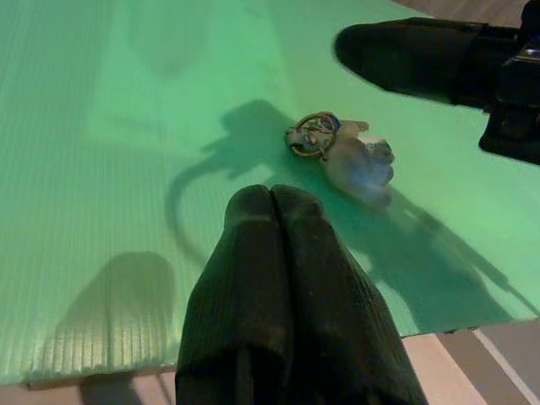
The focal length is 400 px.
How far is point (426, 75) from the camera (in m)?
0.15
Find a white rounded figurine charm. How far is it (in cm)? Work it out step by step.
Pixel: (356, 162)
Endpoints: (305, 117), (387, 183)
Span in pixels = sqrt((387 - 305)^2 + (183 - 117)^2) = 105 px
Real span ≈ 6.0 cm
Depth = focal length * real span / span in pixels = 400 * 6.0 / 105 = 22.9 cm
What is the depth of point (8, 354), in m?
0.12
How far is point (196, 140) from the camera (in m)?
0.21
